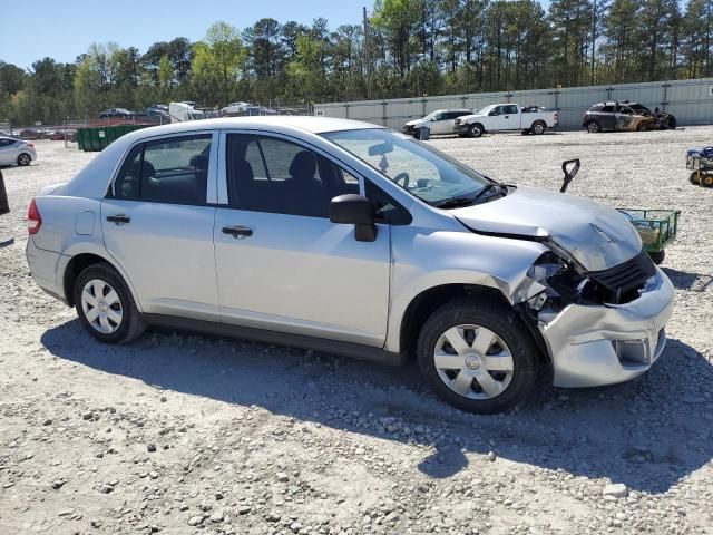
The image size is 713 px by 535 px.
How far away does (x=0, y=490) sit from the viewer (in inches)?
134

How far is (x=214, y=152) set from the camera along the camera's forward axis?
4668 millimetres

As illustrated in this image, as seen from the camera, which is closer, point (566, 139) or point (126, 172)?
point (126, 172)

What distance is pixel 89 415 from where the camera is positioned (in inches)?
166

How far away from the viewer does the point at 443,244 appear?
3.82 metres

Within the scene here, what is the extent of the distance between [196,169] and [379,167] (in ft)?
4.77

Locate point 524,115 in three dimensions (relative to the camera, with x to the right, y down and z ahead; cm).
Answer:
(890, -808, 3384)

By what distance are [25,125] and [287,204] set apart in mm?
75409

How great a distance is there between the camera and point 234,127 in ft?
15.3

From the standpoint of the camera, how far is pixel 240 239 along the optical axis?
4.44 metres

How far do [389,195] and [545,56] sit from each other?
74.4m

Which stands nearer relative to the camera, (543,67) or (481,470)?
(481,470)

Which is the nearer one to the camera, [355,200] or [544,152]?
[355,200]

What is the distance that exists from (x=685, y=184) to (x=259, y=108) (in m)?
33.3

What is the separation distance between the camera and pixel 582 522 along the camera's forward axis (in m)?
2.94

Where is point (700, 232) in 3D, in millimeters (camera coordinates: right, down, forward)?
(4445, -454, 8242)

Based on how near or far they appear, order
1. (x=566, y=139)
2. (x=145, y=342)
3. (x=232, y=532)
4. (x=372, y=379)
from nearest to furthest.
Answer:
(x=232, y=532) < (x=372, y=379) < (x=145, y=342) < (x=566, y=139)

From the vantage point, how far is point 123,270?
5.01 m

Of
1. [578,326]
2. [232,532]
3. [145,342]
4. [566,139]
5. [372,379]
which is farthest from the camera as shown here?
[566,139]

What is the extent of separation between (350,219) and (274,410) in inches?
53.5

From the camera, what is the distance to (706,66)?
211 feet

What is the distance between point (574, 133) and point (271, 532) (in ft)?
108

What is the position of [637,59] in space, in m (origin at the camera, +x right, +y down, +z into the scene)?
(29.44, -21.74, 66.69)
